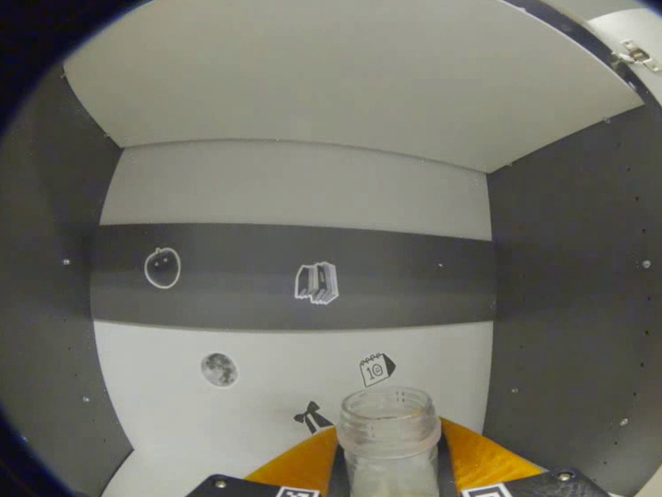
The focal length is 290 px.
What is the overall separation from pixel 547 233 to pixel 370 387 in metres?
0.275

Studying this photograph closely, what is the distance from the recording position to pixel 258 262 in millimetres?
285

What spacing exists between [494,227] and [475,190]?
0.063m

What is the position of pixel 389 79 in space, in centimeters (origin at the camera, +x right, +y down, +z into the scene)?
(4.0, -16.2, 19.7)

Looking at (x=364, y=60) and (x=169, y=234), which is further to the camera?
(x=169, y=234)

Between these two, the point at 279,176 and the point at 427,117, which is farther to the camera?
the point at 279,176

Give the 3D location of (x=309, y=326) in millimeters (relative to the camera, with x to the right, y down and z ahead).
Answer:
(-23, 89, 281)

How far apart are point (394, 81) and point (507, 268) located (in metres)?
0.274

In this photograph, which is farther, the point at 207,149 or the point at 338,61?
the point at 207,149

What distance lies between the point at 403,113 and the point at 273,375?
1.065 feet

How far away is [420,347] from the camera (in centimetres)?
29.3

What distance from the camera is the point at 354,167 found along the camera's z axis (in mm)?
322

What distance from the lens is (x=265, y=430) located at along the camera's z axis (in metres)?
0.249

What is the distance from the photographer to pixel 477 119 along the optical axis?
0.764ft

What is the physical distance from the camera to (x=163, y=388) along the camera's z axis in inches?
9.52

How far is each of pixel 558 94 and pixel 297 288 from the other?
0.330 meters

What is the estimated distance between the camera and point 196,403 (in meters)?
0.245

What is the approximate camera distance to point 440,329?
0.988ft

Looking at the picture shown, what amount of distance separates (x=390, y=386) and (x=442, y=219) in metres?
0.233

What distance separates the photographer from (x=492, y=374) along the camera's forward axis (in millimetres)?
299

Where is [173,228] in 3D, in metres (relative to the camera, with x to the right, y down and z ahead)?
(-0.171, -0.028, 0.277)
